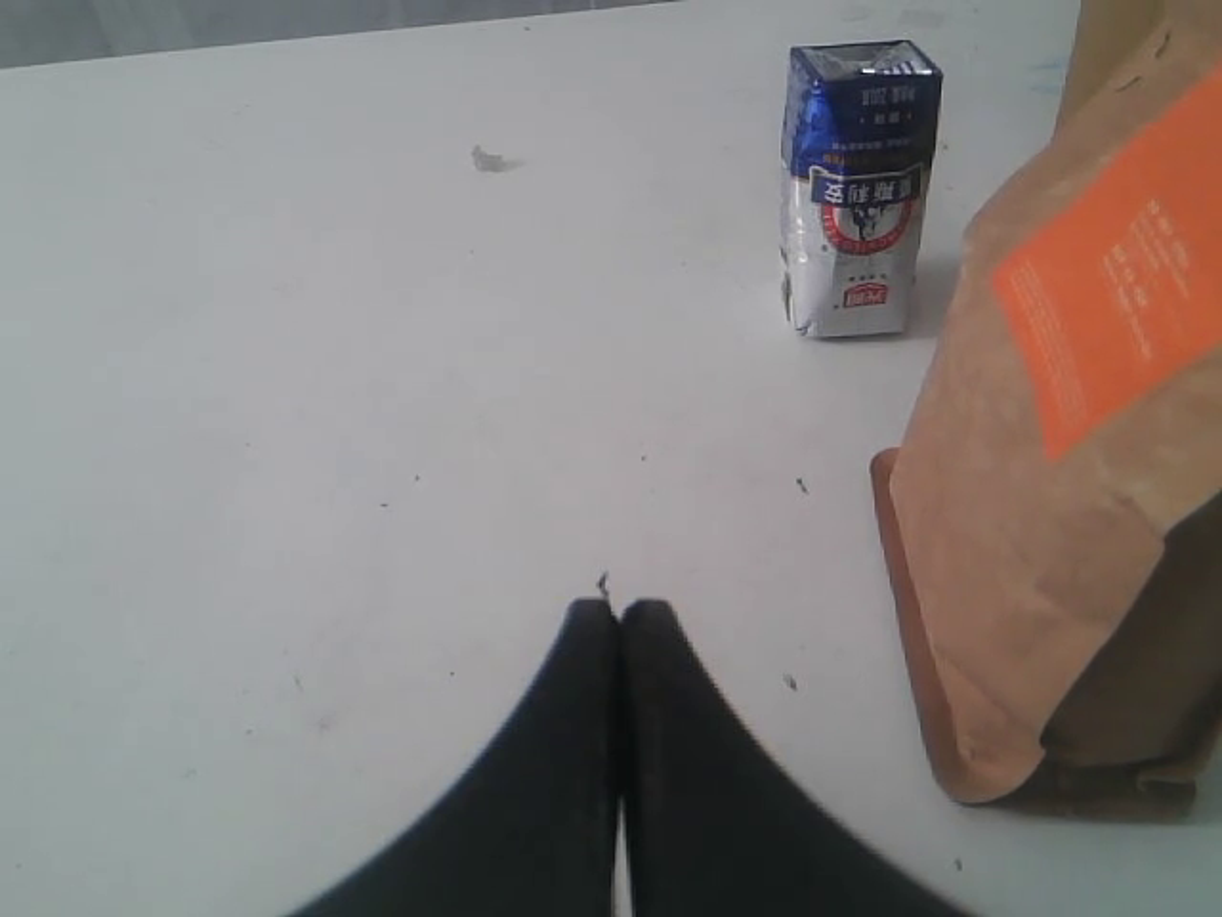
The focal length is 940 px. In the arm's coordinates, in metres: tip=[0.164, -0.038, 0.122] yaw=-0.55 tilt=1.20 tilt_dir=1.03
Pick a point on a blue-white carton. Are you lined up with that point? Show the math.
Blue-white carton: at (860, 191)
Going straight down, the gripper lands: below the picture
Offset right in the picture ≈ 0.082 m
Offset up in the picture ≈ 0.222 m
Picture right, in the arm's axes = (cos(yaw), sin(yaw)) = (cos(-0.55), sin(-0.55)) = (0.853, -0.523)
Picture up, in the arm's axes = (-sin(yaw), cos(yaw)) = (0.523, 0.853)
Move = offset right × picture right + offset up × picture up = 0.082 × (0.853, -0.523) + 0.222 × (0.523, 0.853) = (0.186, 0.146) m
Goal = tip + move = (0.164, -0.038) + (0.186, 0.146) = (0.350, 0.108) m
Distance to move = √(0.186² + 0.146²) = 0.236 m
Lined up (within 0.02 m)? 0.236 ≥ 0.02, so no
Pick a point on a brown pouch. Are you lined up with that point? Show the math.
Brown pouch: at (1089, 440)
Going straight down, the gripper lands: below the picture
Offset right in the picture ≈ 0.087 m
Offset up in the picture ≈ 0.059 m
Picture right, in the arm's axes = (cos(yaw), sin(yaw)) = (cos(-0.55), sin(-0.55)) = (0.853, -0.523)
Picture up, in the arm's axes = (-sin(yaw), cos(yaw)) = (0.523, 0.853)
Move = offset right × picture right + offset up × picture up = 0.087 × (0.853, -0.523) + 0.059 × (0.523, 0.853) = (0.105, 0.005) m
Goal = tip + move = (0.164, -0.038) + (0.105, 0.005) = (0.269, -0.033) m
Distance to move = √(0.105² + 0.005²) = 0.105 m
Lined up (within 0.02 m)? 0.105 ≥ 0.02, so no
